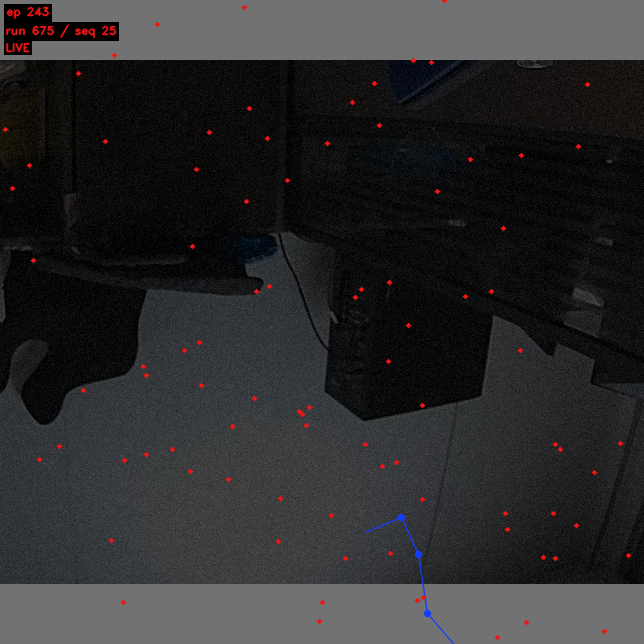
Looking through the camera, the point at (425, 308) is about five feet away.
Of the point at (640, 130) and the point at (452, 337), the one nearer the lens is the point at (640, 130).
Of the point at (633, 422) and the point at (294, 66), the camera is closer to the point at (294, 66).
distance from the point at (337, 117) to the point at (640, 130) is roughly two feet
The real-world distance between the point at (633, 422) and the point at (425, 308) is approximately five feet.
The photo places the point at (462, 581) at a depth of eight feet.
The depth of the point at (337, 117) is four feet.
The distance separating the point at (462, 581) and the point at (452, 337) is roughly four feet.
